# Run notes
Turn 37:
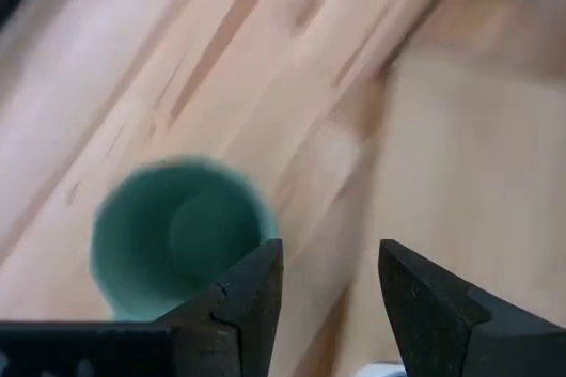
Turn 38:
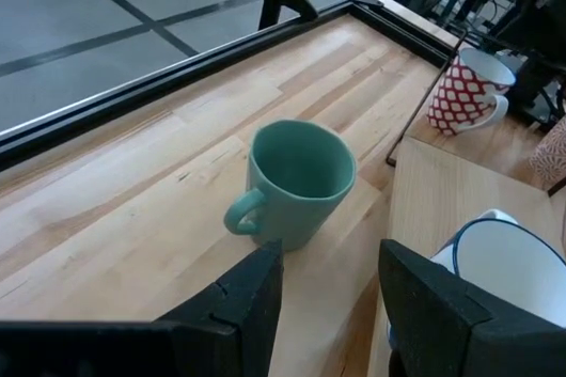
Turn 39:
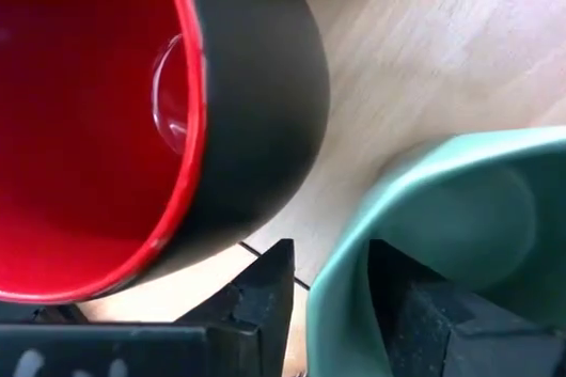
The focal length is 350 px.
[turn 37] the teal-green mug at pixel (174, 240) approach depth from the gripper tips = 12.8 centimeters
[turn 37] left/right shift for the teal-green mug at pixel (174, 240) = 10.5 centimeters to the left
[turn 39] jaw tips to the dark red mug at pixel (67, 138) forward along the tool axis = 2.3 centimeters
